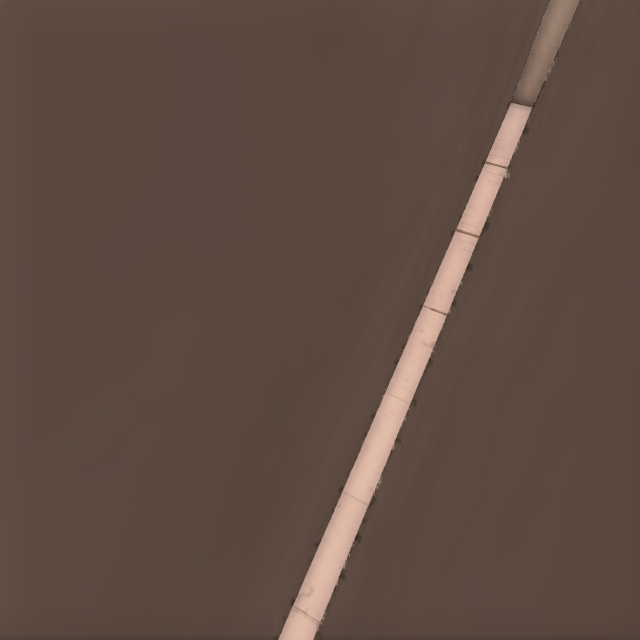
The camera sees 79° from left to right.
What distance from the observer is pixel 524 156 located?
23.23 inches

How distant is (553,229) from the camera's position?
0.499 feet

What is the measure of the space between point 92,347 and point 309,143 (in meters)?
0.081

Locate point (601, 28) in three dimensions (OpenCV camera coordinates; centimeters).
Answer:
(20.1, -20.8, 27.8)

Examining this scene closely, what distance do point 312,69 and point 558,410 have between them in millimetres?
98

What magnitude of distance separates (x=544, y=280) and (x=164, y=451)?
0.131 meters

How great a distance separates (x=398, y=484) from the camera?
1.239 ft

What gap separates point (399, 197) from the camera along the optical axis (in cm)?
26.2

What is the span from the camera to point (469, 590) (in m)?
0.083

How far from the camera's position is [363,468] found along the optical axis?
1.088m

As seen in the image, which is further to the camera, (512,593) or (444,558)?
(444,558)

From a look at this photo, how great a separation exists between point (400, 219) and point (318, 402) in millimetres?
150

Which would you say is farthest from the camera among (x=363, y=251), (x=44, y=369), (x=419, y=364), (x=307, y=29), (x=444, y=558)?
(x=419, y=364)

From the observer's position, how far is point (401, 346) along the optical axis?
3.314 feet

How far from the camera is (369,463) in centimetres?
109.1

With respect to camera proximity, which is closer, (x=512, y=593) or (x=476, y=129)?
(x=512, y=593)

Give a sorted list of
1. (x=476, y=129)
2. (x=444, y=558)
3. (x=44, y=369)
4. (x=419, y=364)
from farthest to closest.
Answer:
(x=419, y=364) > (x=476, y=129) > (x=444, y=558) > (x=44, y=369)

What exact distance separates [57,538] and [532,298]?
0.151 m

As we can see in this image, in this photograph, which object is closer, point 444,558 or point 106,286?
point 106,286

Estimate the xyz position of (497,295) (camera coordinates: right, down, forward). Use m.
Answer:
(0.107, -0.015, 0.235)

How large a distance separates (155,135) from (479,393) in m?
0.149

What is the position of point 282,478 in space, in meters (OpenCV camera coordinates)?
(-0.025, 0.108, 0.265)

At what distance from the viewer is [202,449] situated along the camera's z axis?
12.8cm
